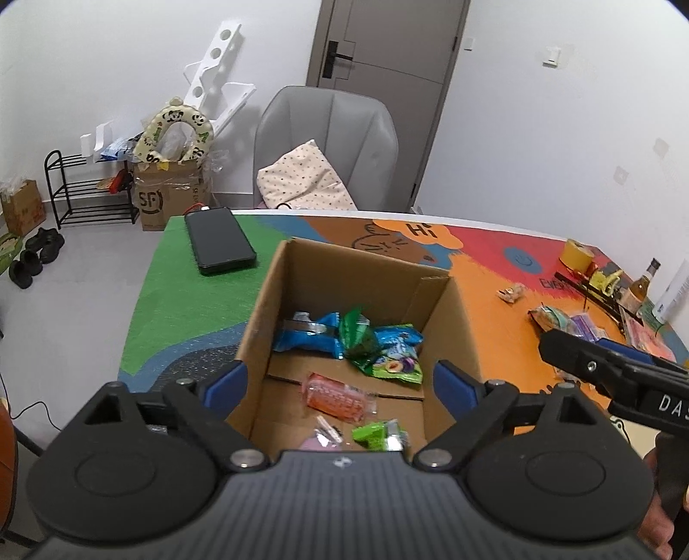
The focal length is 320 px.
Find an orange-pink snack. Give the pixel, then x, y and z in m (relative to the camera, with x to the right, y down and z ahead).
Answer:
[338,394], at (-0.002, 0.086, 0.253)

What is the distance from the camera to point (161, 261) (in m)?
0.379

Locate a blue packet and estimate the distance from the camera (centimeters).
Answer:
(308, 336), 28.7 centimeters

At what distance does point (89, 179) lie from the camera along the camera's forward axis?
153.2 cm

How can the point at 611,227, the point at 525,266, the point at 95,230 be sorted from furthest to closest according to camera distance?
the point at 95,230 → the point at 611,227 → the point at 525,266

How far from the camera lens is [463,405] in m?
0.109

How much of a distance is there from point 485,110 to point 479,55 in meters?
0.387

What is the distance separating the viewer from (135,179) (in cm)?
140.0

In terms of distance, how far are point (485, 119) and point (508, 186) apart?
430 millimetres

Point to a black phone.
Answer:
(220, 246)

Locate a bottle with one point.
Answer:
[642,284]

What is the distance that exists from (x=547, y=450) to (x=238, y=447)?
7.0cm

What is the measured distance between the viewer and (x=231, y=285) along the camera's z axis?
0.370 m

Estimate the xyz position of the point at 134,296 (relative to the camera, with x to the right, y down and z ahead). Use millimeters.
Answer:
(-950, 36, 1260)

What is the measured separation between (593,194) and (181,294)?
1.272 metres

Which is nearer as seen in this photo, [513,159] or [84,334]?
[84,334]

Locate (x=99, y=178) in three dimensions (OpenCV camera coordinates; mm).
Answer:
(-1561, -708, 1553)

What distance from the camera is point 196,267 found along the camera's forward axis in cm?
38.3

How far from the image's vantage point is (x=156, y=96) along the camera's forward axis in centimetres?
138.1

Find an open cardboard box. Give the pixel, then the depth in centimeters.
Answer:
(448,302), 27.7 centimeters

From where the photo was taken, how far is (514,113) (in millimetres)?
1209

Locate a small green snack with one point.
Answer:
(377, 433)

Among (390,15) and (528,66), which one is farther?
(390,15)
